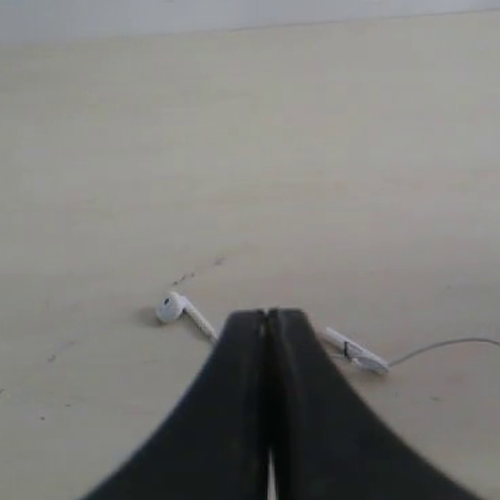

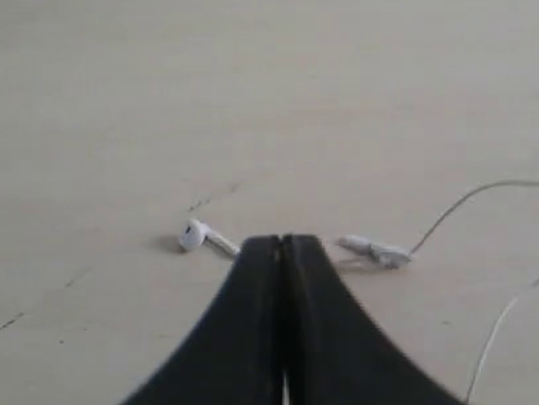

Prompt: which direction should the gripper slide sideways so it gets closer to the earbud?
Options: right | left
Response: right

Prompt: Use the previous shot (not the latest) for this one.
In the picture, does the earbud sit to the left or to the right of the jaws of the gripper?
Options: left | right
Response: left

